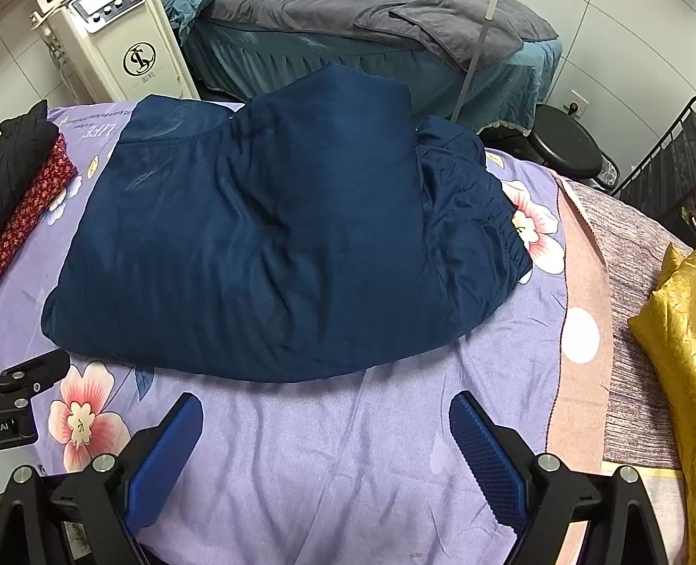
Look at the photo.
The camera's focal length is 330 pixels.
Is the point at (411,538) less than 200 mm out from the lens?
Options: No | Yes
No
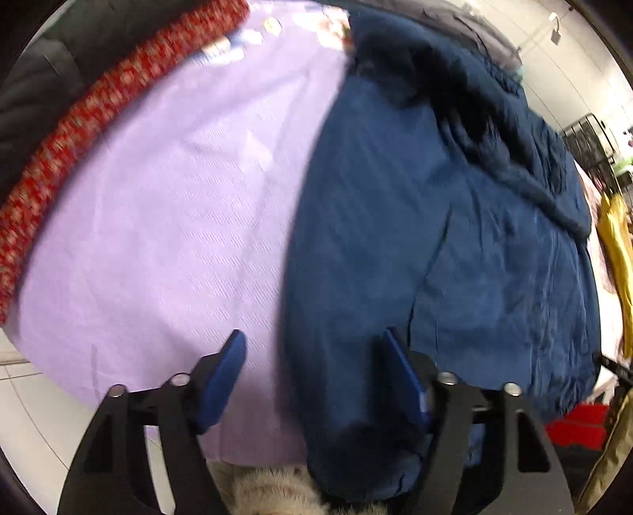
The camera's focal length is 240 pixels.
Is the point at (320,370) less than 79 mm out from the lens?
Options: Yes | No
No
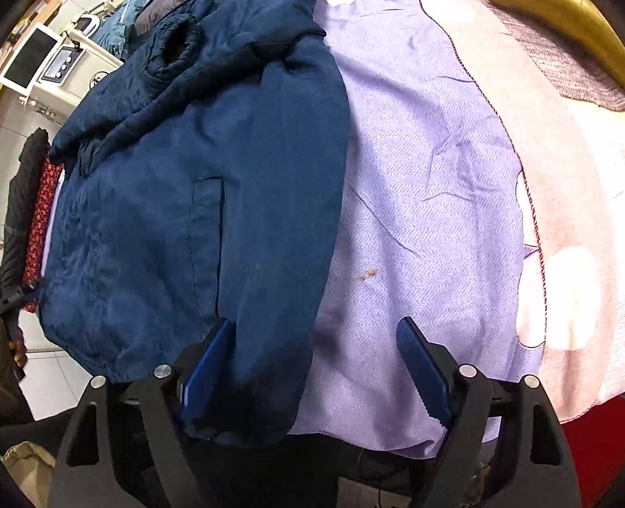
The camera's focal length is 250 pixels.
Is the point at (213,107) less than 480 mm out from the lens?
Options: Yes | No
Yes
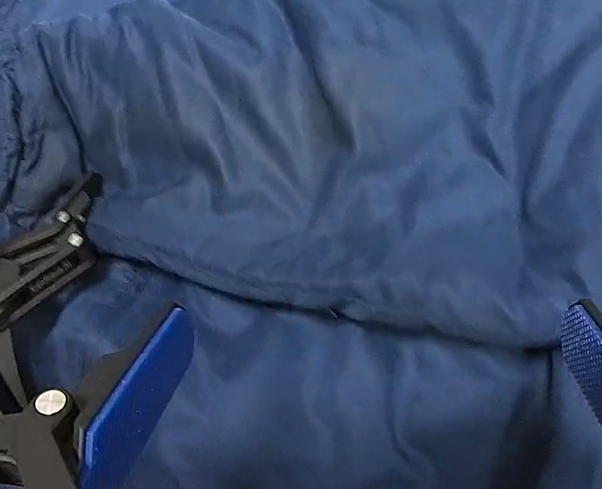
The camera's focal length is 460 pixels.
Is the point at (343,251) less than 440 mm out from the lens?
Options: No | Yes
Yes
